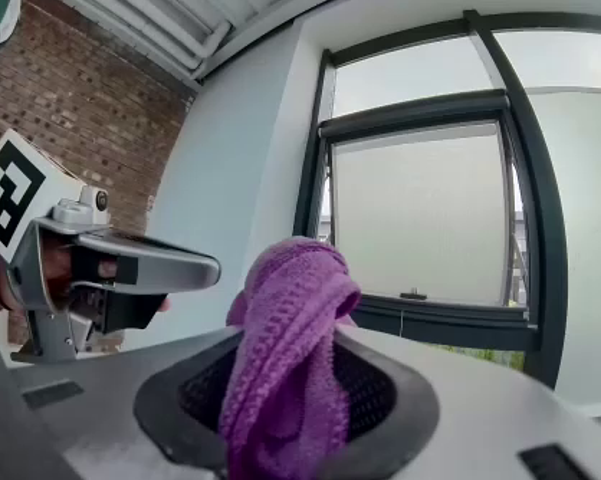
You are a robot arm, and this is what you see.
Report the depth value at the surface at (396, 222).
0.861m

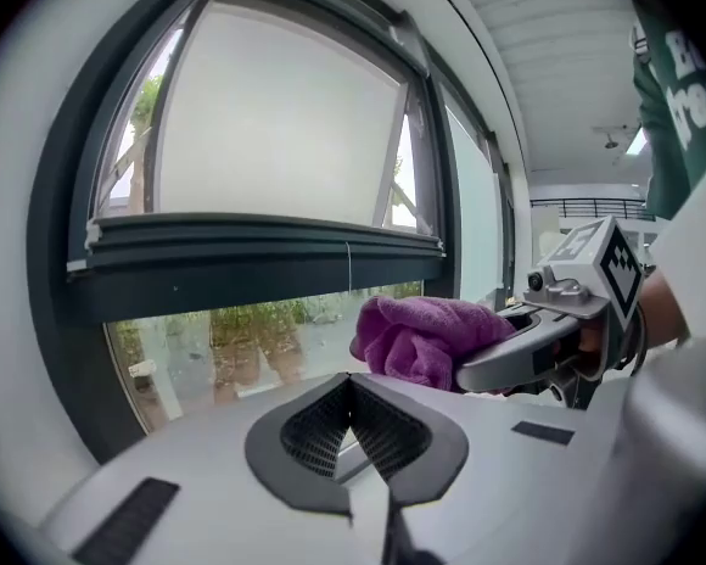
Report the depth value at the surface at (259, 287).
0.247m

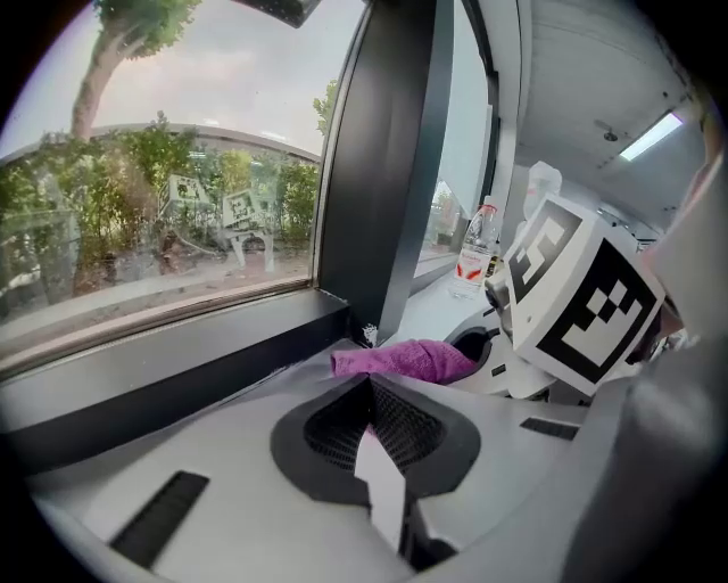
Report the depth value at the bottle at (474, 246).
0.420m

